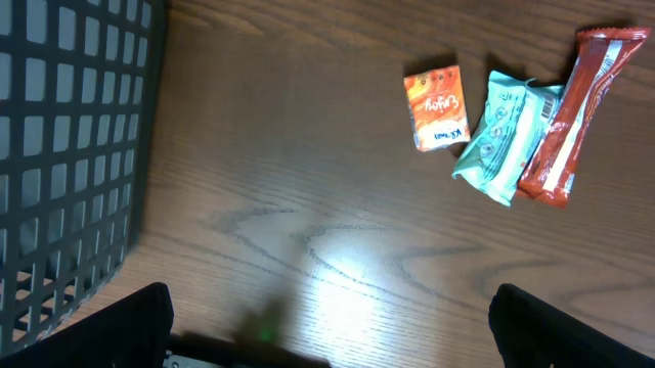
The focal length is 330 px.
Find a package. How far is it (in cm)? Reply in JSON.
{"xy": [433, 87], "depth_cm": 31.3}
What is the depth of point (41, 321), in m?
0.266
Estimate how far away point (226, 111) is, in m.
0.370
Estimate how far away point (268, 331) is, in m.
0.417
